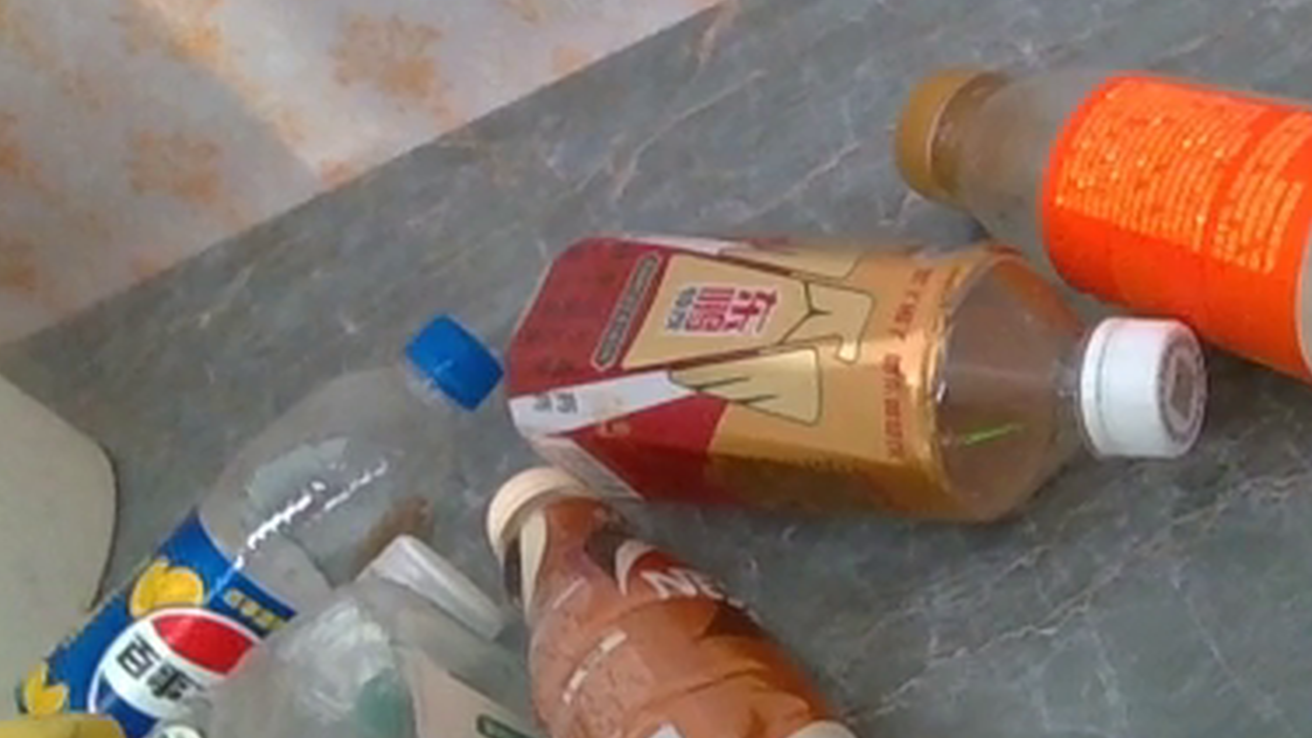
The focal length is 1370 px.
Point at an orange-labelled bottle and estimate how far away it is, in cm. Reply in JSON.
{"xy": [1306, 236], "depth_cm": 26.8}
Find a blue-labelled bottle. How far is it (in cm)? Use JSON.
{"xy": [344, 473], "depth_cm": 42.6}
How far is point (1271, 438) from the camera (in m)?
0.31
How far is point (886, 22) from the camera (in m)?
0.49
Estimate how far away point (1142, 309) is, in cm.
31.2
